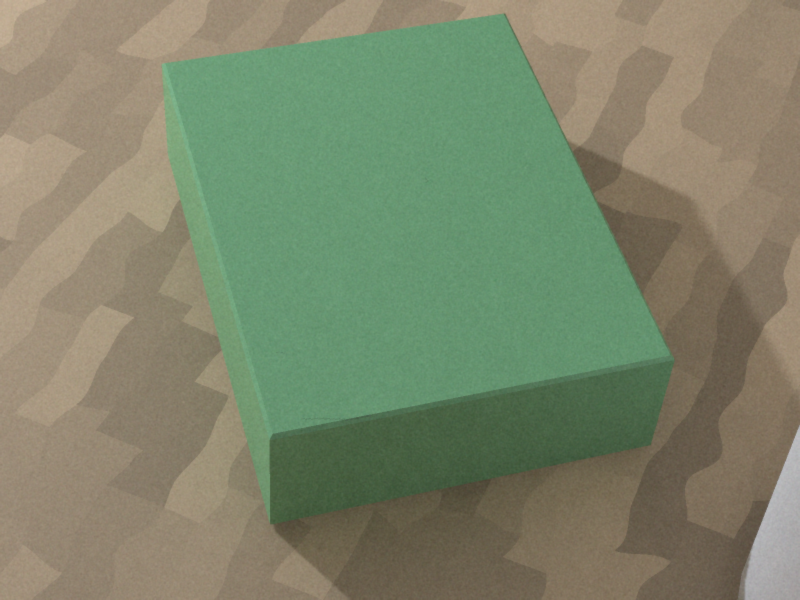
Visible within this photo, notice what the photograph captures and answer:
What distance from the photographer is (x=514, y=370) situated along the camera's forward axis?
13.47 inches

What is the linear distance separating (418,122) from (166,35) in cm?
9.5

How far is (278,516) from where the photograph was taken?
35.0 centimetres

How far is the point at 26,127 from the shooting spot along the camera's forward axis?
424mm

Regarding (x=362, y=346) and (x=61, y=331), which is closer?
(x=362, y=346)

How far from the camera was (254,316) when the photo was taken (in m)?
0.348

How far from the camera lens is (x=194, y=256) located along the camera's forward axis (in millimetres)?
399

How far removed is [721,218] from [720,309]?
3.0 cm

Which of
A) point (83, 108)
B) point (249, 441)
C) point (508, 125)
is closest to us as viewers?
point (249, 441)

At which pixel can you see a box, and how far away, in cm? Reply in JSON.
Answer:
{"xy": [406, 266], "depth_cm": 35.9}

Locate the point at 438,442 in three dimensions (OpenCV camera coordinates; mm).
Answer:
(8, 29, 346)

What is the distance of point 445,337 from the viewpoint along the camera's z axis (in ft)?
1.137

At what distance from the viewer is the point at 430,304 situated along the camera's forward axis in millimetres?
352

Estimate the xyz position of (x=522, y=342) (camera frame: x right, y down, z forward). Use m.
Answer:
(0.025, 0.009, 0.347)

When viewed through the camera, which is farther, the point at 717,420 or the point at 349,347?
the point at 717,420

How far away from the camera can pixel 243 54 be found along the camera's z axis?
0.399 m

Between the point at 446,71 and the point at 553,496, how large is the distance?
0.105m

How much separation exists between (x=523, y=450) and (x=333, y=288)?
0.172 ft
